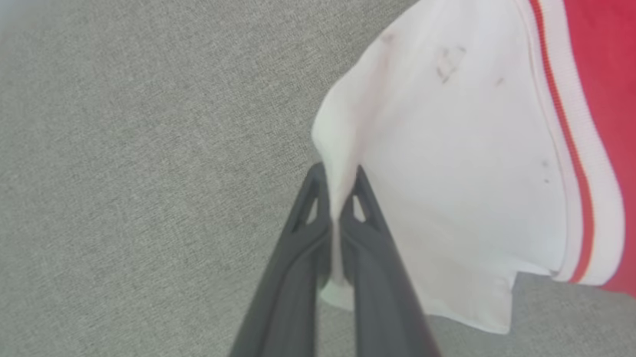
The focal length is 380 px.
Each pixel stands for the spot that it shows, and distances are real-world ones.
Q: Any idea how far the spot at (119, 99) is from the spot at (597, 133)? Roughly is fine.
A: ~0.25 m
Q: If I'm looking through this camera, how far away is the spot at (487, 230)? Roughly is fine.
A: ~0.15 m
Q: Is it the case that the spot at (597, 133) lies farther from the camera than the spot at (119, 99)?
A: no
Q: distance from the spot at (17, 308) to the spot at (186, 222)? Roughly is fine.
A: ~0.13 m
